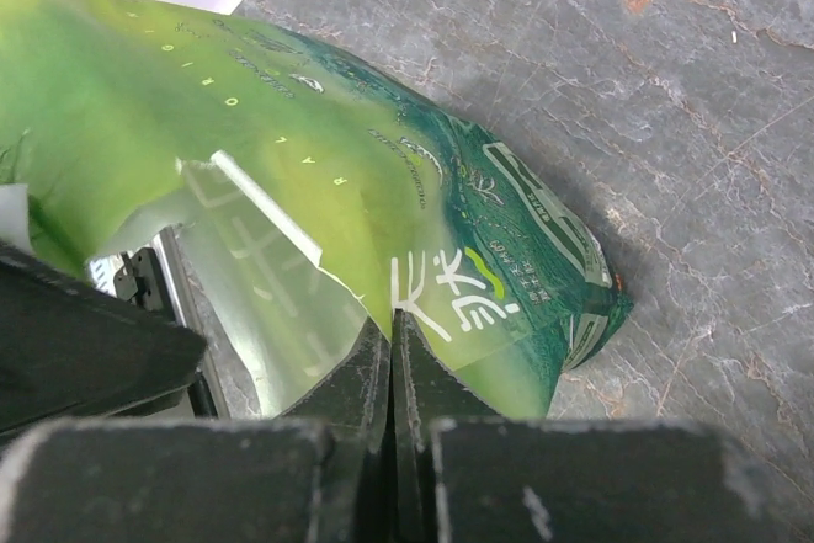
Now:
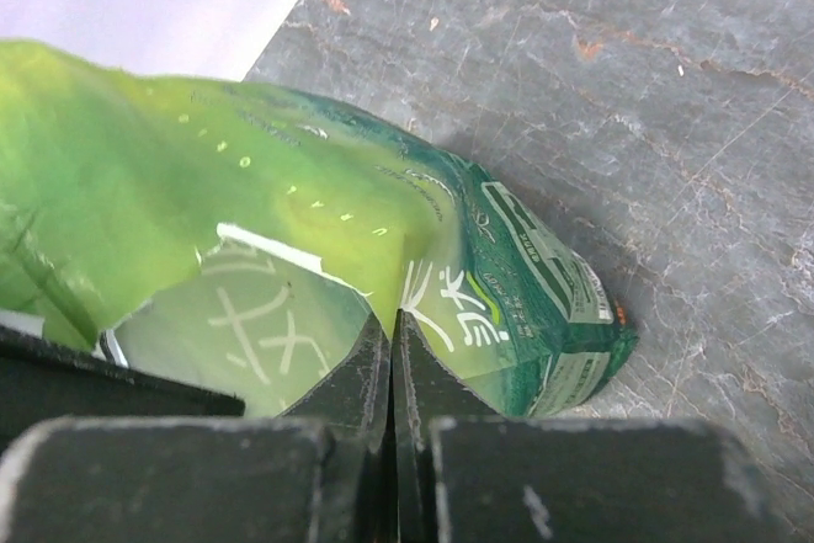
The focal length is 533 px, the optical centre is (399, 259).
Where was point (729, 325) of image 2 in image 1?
[743, 311]
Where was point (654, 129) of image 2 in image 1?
[695, 98]
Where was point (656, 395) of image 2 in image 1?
[656, 373]
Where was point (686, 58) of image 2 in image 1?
[742, 24]
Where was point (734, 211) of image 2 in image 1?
[767, 194]
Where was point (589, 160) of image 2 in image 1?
[620, 123]
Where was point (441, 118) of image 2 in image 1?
[465, 60]
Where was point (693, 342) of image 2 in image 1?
[702, 324]
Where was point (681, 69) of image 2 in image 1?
[735, 35]
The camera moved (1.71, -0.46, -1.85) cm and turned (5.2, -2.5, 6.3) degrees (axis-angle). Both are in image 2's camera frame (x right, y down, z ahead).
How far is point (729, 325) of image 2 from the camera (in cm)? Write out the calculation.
Match in image 1: (743, 311)
Lens distortion: small
With the camera's turn undone = (743, 311) rotated by (-5.2, 2.5, -6.3) degrees = (787, 321)
Shift in x = 787 - 729 = 58 px
Pixels from centre = 787 - 399 = 388 px
Depth = (focal length · move right - pixels from centre · move ahead) / shift = (533 · 1.71 - 388 · (-1.85)) / 58 = (911.43 - (-717.8)) / 58 = 1629.23 / 58 = 28.1 cm
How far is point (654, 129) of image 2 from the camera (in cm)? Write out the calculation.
Match in image 1: (695, 98)
Lens distortion: small
With the camera's turn undone = (695, 98) rotated by (-5.2, 2.5, -6.3) degrees = (701, 114)
Shift in x = 701 - 654 = 47 px
Pixels from centre = 701 - 399 = 302 px
Depth = (focal length · move right - pixels from centre · move ahead) / shift = (533 · 1.71 - 302 · (-1.85)) / 47 = (911.43 - (-558.7)) / 47 = 1470.13 / 47 = 31.3 cm
